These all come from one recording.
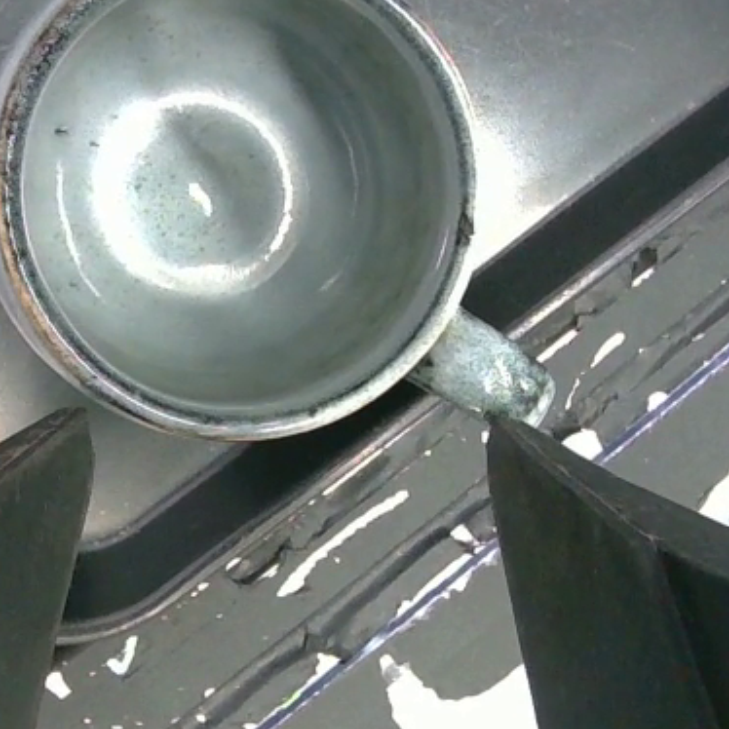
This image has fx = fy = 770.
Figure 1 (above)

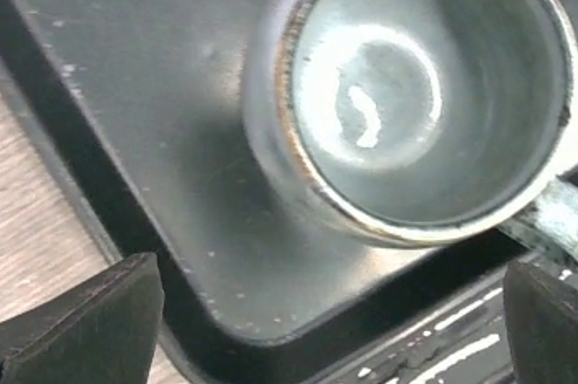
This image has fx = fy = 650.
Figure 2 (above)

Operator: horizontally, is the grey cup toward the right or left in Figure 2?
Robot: right
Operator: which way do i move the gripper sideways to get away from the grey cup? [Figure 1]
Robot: right
